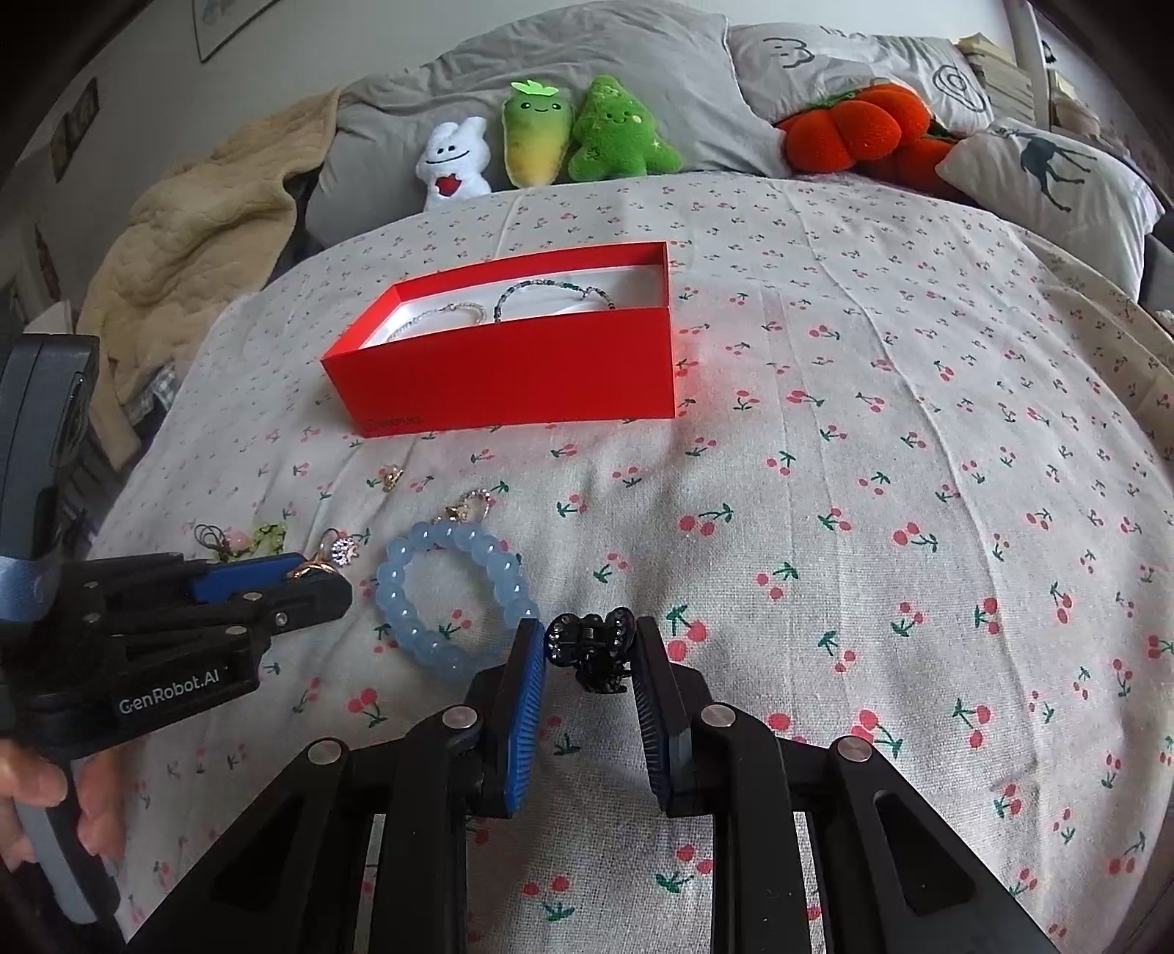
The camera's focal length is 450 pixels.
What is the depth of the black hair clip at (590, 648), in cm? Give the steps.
Actual span ~ 2.1 cm
Opposite edges: (590, 614), (590, 691)
Span in pixels = 691 - 614 = 77 px
Depth = focal length * actual span / span in pixels = 450 * 2.1 / 77 = 12.3 cm
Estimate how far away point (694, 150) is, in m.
0.54
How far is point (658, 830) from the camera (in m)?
0.09
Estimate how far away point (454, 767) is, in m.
0.07
